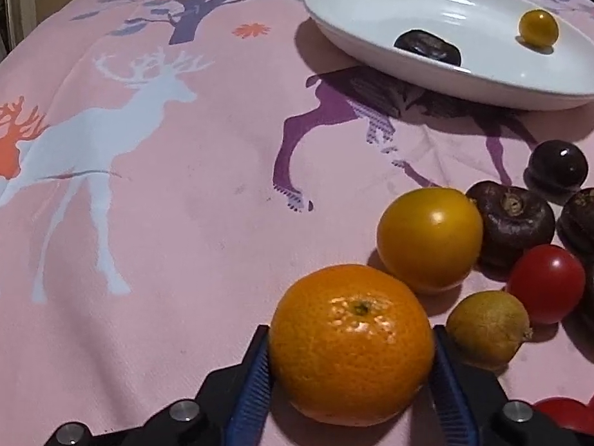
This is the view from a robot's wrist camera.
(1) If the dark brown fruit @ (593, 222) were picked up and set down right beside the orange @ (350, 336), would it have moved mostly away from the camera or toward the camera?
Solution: toward the camera
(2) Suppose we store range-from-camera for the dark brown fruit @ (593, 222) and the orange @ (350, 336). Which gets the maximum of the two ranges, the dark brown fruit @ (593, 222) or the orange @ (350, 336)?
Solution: the dark brown fruit
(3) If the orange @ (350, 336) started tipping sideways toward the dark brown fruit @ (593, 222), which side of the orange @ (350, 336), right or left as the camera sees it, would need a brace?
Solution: right
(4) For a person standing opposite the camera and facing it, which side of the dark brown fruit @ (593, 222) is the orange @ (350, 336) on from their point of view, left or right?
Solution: right
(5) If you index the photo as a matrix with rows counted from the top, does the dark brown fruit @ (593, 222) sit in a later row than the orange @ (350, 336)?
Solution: no
